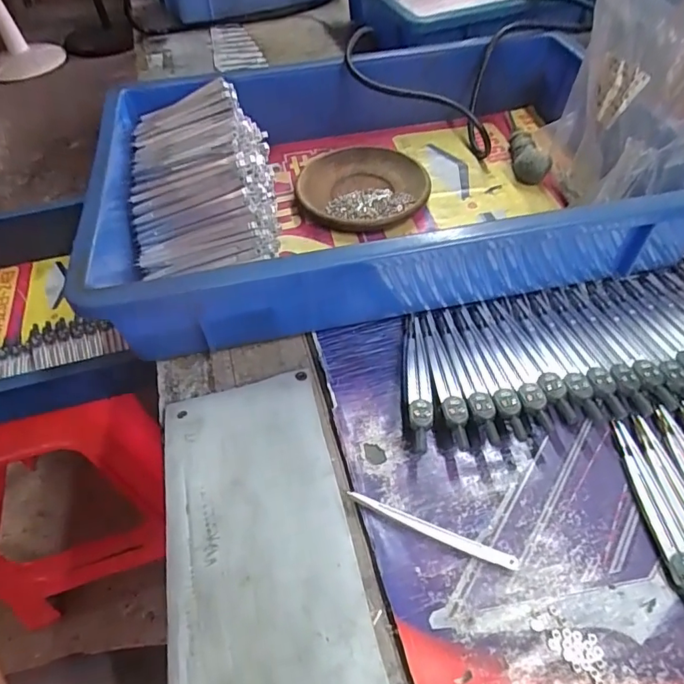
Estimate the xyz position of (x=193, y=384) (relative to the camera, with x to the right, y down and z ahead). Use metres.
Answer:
(-0.100, 0.028, 0.341)

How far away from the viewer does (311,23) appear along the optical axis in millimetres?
765

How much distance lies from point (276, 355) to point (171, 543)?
0.138 metres

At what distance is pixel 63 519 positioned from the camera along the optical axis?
92.3 cm

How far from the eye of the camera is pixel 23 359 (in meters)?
0.571

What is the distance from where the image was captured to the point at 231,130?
0.399 m

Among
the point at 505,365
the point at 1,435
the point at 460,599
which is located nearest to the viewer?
the point at 460,599

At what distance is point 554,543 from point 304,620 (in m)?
0.133

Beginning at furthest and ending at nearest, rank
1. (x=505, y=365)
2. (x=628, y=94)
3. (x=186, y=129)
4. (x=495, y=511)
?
(x=186, y=129)
(x=628, y=94)
(x=505, y=365)
(x=495, y=511)

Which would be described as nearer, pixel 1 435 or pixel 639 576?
pixel 639 576

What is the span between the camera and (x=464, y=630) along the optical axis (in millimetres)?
241

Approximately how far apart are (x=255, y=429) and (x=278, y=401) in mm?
24

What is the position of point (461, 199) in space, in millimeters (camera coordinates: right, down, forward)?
(105, -126, 449)

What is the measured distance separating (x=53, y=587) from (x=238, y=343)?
65.3 cm

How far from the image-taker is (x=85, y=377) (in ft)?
1.597

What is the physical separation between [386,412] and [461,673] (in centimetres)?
14.1

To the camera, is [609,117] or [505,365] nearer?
[505,365]

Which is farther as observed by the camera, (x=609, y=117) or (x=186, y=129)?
(x=186, y=129)

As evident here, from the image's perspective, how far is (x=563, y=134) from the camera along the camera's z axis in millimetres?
453

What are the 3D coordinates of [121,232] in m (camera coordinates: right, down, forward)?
(-0.164, -0.081, 0.378)

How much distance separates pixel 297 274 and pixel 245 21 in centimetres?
65.1

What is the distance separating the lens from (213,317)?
1.051 ft

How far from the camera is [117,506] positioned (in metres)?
0.903
